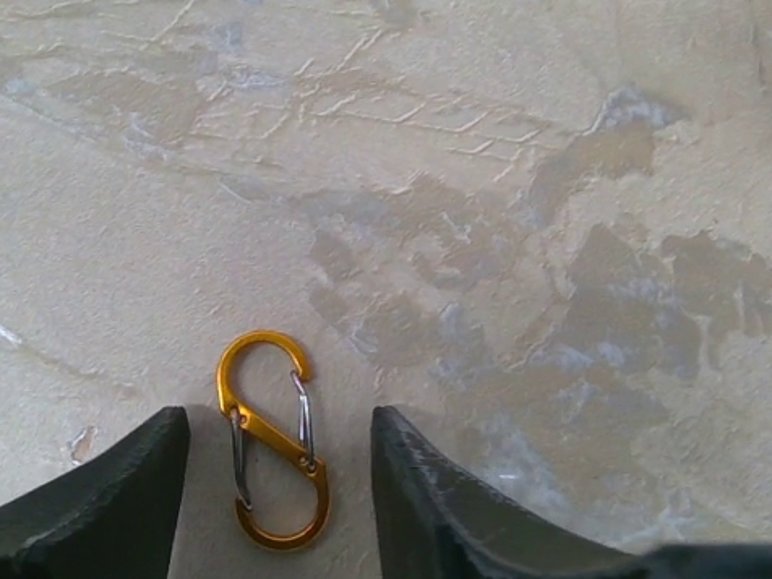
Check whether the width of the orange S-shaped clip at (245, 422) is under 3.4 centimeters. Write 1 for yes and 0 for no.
1
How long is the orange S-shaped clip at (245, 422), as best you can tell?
Taking its longest dimension, the orange S-shaped clip at (245, 422) measures about 5.2 centimeters.
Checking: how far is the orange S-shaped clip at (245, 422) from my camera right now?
In this image, the depth of the orange S-shaped clip at (245, 422) is roughly 15.2 centimeters.
